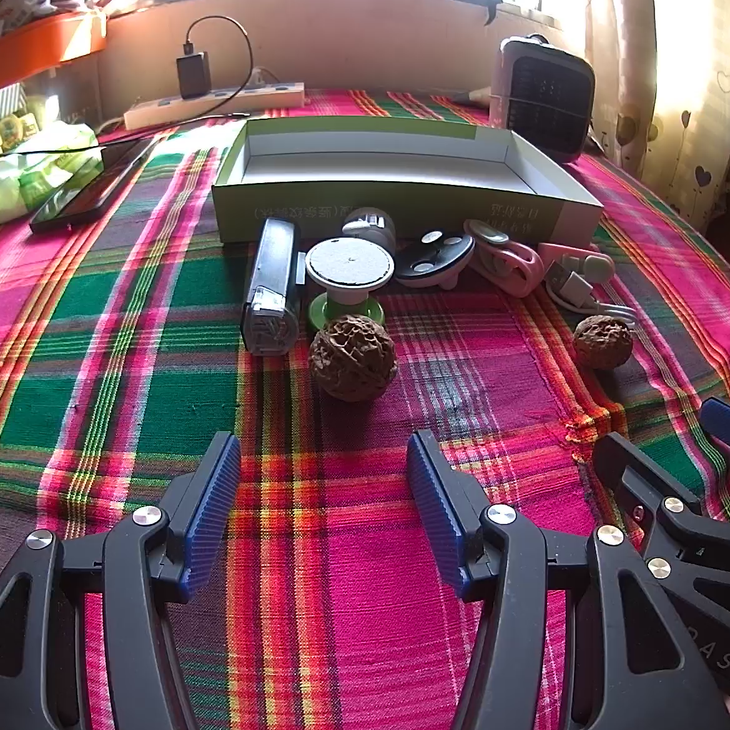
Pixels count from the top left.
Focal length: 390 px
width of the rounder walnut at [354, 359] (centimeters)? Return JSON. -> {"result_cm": 3.0}
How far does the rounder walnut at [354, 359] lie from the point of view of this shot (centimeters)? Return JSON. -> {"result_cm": 12.3}
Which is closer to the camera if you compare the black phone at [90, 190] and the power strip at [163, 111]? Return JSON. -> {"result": "black phone"}
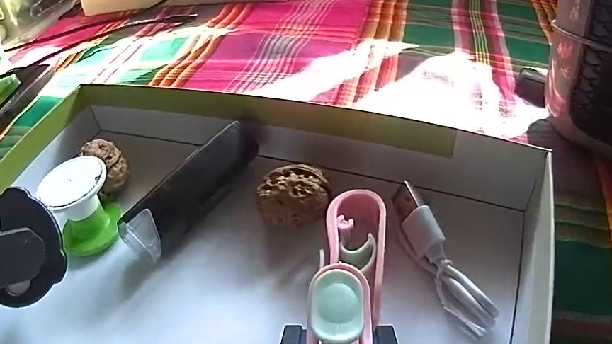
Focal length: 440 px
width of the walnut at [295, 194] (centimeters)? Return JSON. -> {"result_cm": 2.8}
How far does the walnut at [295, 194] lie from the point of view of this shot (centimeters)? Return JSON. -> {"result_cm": 16.0}
